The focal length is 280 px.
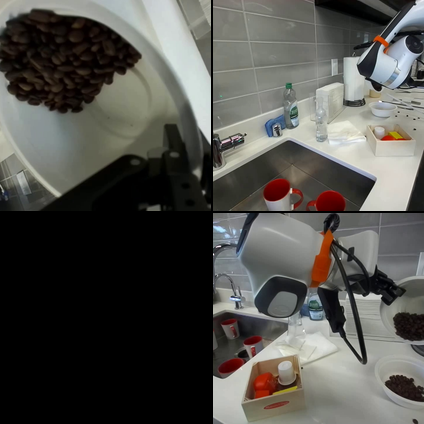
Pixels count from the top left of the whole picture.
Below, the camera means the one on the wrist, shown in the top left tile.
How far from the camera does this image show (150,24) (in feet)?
1.01

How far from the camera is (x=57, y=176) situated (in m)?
0.21

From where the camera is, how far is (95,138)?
0.699 ft

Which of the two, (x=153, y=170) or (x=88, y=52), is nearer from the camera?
(x=153, y=170)

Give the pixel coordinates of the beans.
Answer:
(64, 59)

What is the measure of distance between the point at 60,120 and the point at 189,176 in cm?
13.3

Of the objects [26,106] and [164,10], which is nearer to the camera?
[26,106]

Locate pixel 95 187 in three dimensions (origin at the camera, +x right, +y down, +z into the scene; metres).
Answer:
(-0.003, 0.030, 0.102)

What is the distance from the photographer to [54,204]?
0.10 meters

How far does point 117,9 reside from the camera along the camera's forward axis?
1.024 ft

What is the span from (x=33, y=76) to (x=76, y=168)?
75 millimetres

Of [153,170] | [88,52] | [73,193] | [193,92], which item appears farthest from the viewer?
[193,92]

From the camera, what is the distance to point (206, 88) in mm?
330

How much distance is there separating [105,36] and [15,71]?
0.214 feet

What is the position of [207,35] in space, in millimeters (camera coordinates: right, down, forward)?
(123, -84, 328)

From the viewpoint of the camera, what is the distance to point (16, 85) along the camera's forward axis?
0.643 feet

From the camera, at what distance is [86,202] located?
9.4cm
